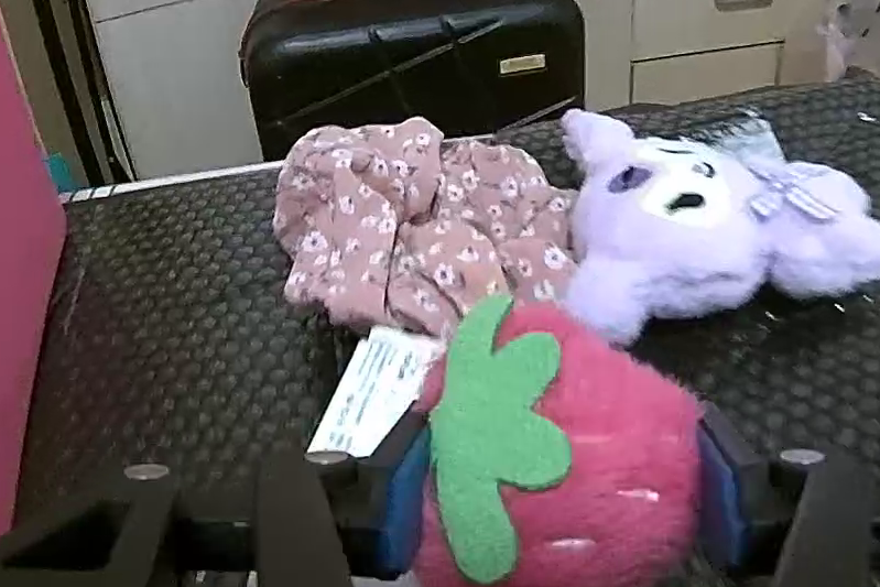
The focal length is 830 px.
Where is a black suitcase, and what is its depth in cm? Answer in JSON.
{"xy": [414, 56], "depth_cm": 78.4}
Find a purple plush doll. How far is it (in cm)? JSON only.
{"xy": [723, 232], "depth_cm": 23.3}
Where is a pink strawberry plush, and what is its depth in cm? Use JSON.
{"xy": [579, 519], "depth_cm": 12.3}
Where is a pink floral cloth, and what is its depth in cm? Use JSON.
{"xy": [414, 221], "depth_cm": 24.7}
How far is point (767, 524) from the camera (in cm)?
10.2
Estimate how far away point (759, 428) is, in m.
0.221
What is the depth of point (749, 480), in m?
0.112
